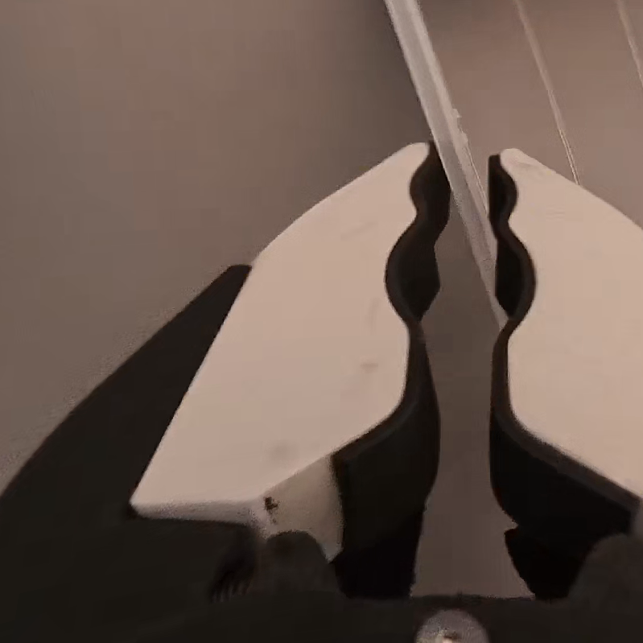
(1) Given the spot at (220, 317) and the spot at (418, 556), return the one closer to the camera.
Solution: The spot at (220, 317)
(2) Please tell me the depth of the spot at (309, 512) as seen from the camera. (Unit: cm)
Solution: 7.2 cm
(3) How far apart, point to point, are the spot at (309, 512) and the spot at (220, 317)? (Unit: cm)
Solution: 3.1 cm
